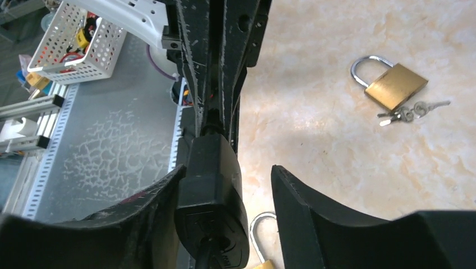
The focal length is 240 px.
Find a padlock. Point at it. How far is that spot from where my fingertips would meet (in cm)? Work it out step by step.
Where the fingertips would meet: at (231, 169), depth ≈ 14.9 cm
Padlock: at (399, 83), depth ≈ 34.8 cm
Ahead = object depth − fingertip depth = 34.8 − 14.9 = 19.9 cm
Right of the fingertips ≈ 23.8 cm
Down from the fingertips ≈ -9.7 cm
Total distance = √(ahead² + right² + down²) = √(19.9² + 23.8² + (-9.7)²) = 32.5 cm
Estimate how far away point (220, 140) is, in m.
0.123
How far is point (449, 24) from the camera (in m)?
0.371
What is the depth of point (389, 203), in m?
0.314
